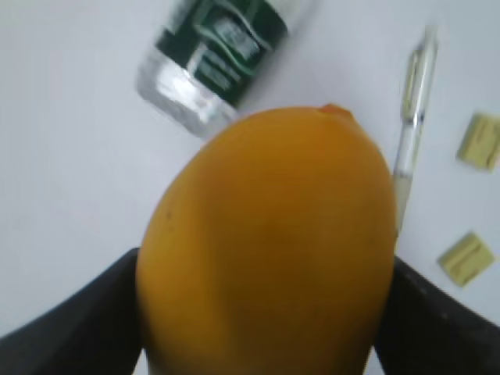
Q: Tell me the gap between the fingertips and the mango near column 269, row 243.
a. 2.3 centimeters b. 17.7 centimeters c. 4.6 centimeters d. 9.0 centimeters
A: c. 4.6 centimeters
